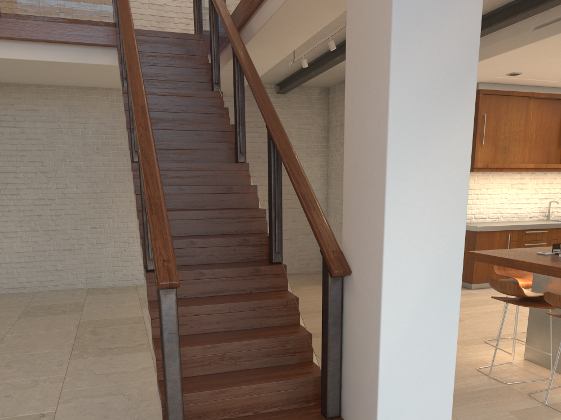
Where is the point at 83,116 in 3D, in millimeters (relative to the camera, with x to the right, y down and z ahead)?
(-2782, -1291, 7296)

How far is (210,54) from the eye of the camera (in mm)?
5490

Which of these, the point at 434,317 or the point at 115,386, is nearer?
the point at 434,317

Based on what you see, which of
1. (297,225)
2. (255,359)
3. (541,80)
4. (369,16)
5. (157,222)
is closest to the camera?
(369,16)

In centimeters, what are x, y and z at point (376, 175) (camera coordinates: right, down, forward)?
(44, -15, 233)

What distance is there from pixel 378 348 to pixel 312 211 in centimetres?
93

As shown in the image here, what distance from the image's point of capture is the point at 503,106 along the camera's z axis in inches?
281

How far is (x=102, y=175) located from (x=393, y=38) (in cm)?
601

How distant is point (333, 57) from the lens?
6.23 metres

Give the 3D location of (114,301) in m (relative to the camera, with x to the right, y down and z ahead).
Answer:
(-2.23, 1.21, 6.47)

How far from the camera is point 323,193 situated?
27.9ft

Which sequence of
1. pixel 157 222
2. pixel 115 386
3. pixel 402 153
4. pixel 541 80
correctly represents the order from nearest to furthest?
pixel 402 153 < pixel 157 222 < pixel 115 386 < pixel 541 80

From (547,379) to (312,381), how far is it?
2.04 metres

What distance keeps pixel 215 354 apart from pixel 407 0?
2.07 meters

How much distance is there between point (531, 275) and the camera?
14.5 feet

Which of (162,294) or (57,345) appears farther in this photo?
(57,345)

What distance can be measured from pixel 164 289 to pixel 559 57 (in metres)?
5.28

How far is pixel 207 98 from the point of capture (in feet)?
17.5

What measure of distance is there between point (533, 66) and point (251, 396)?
5324mm

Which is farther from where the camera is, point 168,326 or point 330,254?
point 330,254

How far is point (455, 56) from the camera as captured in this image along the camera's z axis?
2330mm

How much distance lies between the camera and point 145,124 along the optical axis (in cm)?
327

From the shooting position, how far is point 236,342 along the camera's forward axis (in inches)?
116
